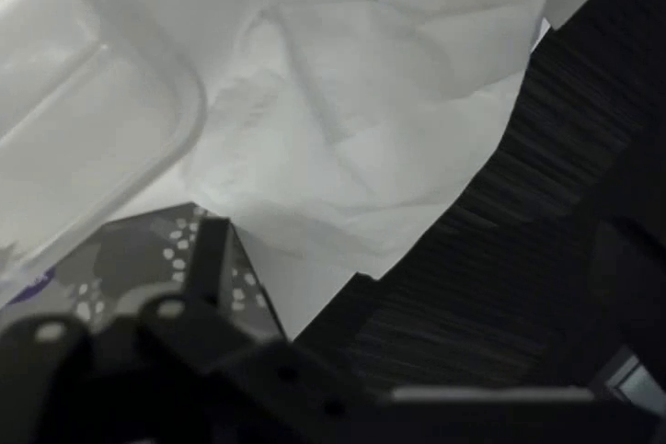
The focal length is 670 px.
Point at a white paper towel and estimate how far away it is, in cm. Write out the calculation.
Location: (370, 89)
Endpoints: (236, 53), (495, 147)
Span in the image = sqrt((495 - 236)^2 + (147 - 53)^2) = 276 px
True span ≈ 11.2 cm
Distance from the camera = focal length * true span / span in the image = 670 * 11.2 / 276 = 27.2 cm
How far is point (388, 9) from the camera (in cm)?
27.5
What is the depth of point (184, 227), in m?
0.299
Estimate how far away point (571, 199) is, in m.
1.634
